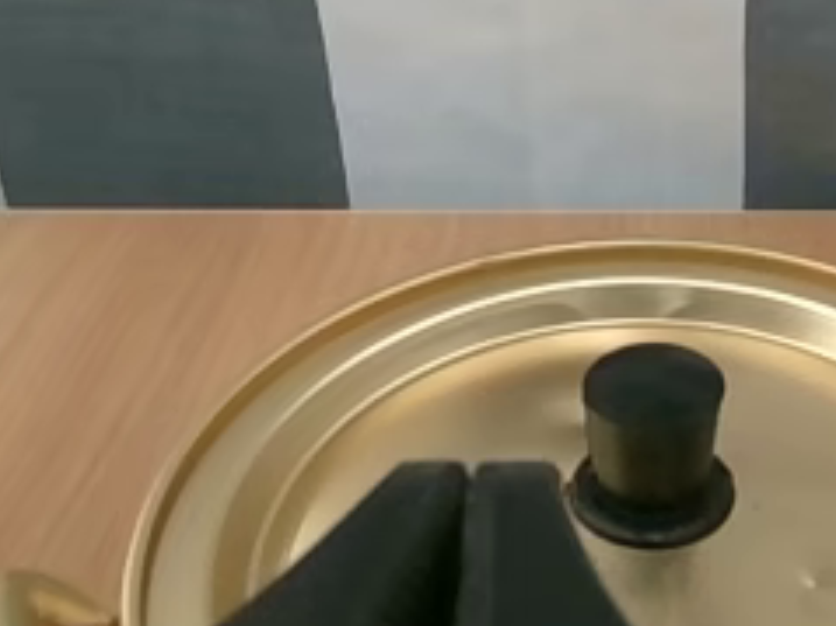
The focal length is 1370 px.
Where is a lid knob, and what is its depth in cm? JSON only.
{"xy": [648, 487], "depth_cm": 22.1}
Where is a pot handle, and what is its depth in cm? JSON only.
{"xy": [33, 620], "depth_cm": 19.1}
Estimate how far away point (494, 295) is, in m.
0.297
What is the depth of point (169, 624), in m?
0.210
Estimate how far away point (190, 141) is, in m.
0.534
